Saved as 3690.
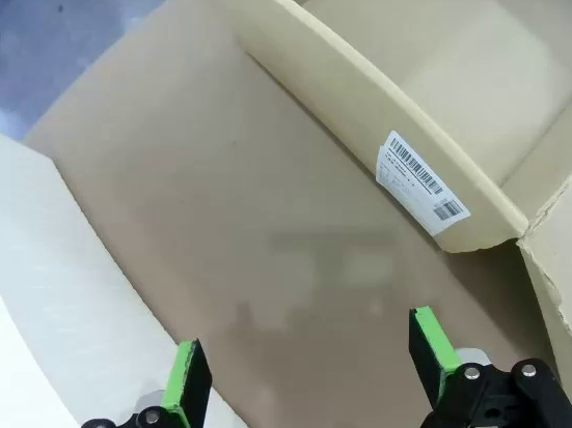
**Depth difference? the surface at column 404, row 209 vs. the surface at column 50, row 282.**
7.6 centimetres

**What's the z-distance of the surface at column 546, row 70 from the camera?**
24.0 centimetres

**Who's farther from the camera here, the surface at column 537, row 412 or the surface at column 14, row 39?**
The surface at column 14, row 39

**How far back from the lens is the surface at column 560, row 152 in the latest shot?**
15.9 centimetres

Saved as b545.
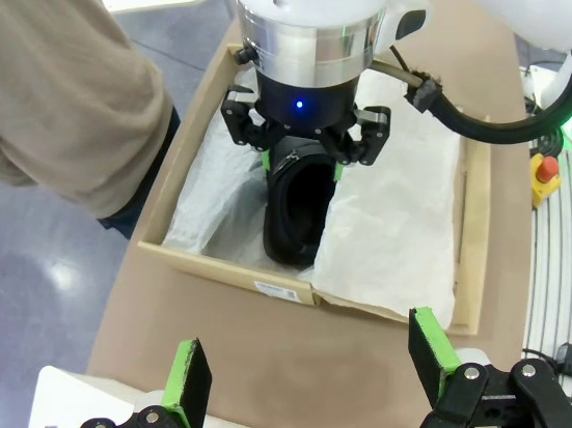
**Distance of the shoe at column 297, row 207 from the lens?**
45.6 centimetres

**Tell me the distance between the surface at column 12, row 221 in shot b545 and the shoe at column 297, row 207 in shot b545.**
211.7 centimetres

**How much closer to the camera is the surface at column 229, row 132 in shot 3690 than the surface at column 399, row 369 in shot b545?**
17.0 centimetres

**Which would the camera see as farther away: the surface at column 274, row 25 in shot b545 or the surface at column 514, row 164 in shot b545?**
The surface at column 514, row 164 in shot b545

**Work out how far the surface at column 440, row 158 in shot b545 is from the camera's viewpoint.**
49.9 centimetres

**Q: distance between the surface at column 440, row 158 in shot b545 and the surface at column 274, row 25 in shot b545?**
38.5 centimetres

